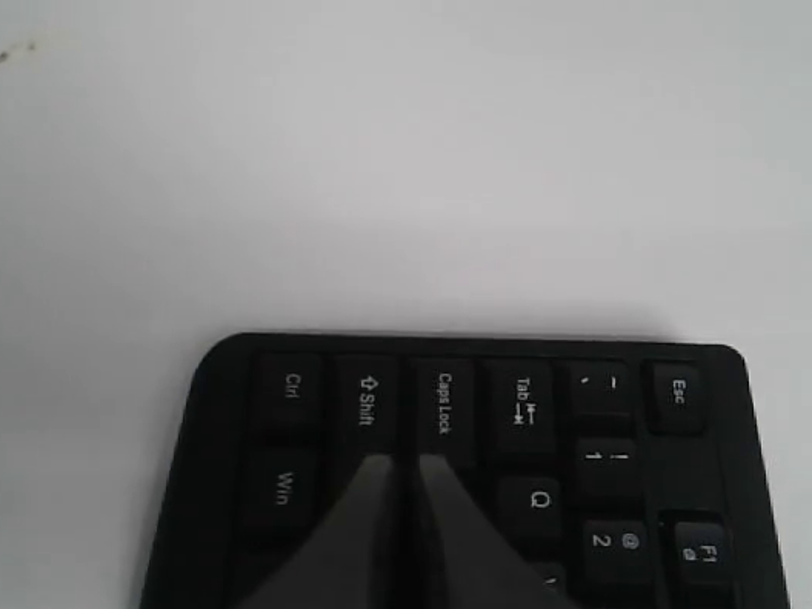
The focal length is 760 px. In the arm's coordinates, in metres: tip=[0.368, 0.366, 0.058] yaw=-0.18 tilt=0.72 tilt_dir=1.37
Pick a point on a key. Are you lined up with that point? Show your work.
Key: at (445, 380)
Where the gripper would land if lowered straight down: (387, 575)
Gap right in the image: about 0.012 m
Gap up in the image: about 0.044 m
Image right, in the arm's axes = (cos(yaw), sin(yaw)) = (cos(-0.18), sin(-0.18)) = (0.984, -0.179)
Image up, in the arm's axes = (-sin(yaw), cos(yaw)) = (0.179, 0.984)
Move = gap right * image right + gap up * image up = 0.012 * (0.984, -0.179) + 0.044 * (0.179, 0.984) = (0.020, 0.041) m
Goal = tip + move = (0.368, 0.366) + (0.020, 0.041) = (0.388, 0.407) m
Distance to move = sqrt(0.020^2 + 0.041^2) = 0.046 m
Lined up (within 0.02 m)? 0.046 >= 0.02, so no
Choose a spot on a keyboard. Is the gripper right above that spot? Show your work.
Keyboard: at (608, 454)
Where the gripper would land if lowered straight down: (387, 575)
Gap right in the image: about 0.050 m
Gap up in the image: about 0.026 m
Image right, in the arm's axes = (cos(yaw), sin(yaw)) = (cos(-0.18), sin(-0.18)) = (0.984, -0.179)
Image up, in the arm's axes = (-sin(yaw), cos(yaw)) = (0.179, 0.984)
Move = gap right * image right + gap up * image up = 0.050 * (0.984, -0.179) + 0.026 * (0.179, 0.984) = (0.054, 0.017) m
Goal = tip + move = (0.368, 0.366) + (0.054, 0.017) = (0.422, 0.383) m
Distance to move = sqrt(0.054^2 + 0.017^2) = 0.057 m
Lined up (within 0.02 m)? 0.057 >= 0.02, so no
